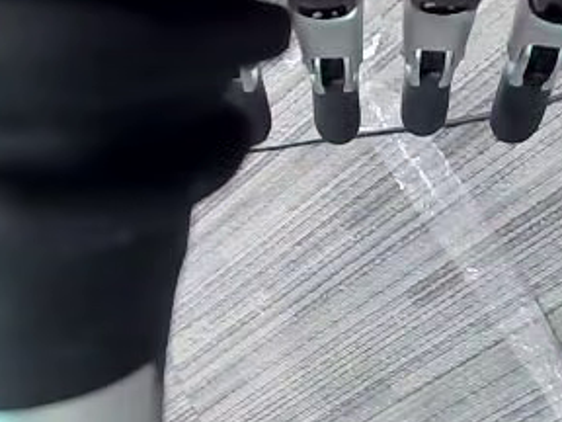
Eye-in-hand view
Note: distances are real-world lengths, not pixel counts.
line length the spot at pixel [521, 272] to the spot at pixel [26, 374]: 23 inches
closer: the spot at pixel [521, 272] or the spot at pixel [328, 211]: the spot at pixel [521, 272]
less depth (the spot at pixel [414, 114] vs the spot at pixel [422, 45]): the spot at pixel [422, 45]
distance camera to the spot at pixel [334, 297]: 26 inches
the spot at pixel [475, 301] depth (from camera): 23 inches
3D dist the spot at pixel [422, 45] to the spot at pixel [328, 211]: 21 inches
